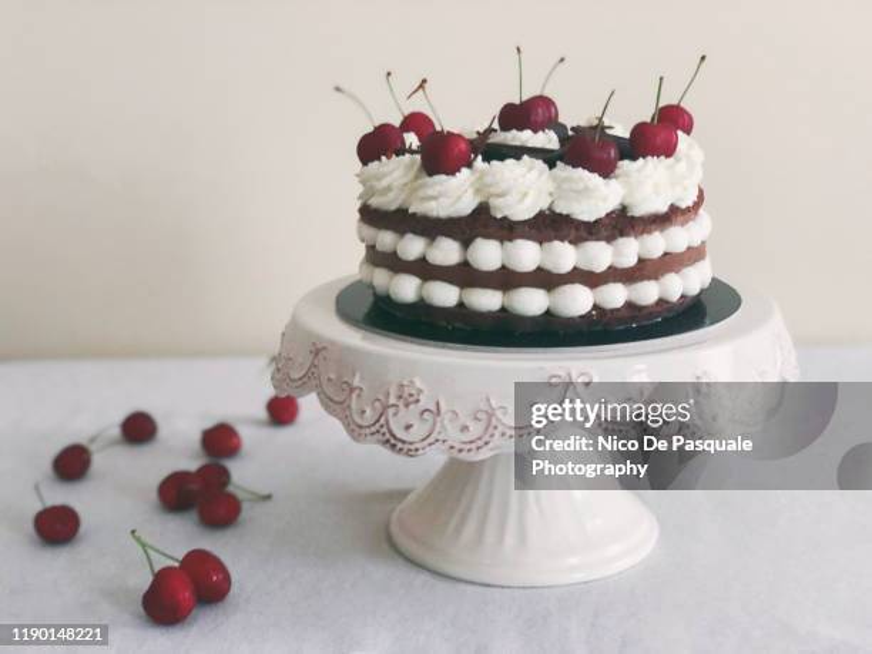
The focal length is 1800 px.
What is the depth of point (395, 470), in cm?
105.2
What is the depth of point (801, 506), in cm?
98.2
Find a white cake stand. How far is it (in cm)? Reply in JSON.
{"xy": [483, 432], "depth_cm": 81.6}
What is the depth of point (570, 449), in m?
0.937
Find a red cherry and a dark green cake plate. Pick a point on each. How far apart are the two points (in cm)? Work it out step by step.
Red cherry: at (442, 144), depth ≈ 84.7 cm
Dark green cake plate: at (493, 338), depth ≈ 84.3 cm
Offset across the image ≈ 9.4 cm
Depth offset = 84.7 - 84.3 = 0.4 cm
Straight-line distance = √(offset across the image² + depth offset²) = √(9.4² + 0.4²) = 9.4 cm
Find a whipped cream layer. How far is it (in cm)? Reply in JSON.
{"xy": [539, 295], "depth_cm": 84.2}
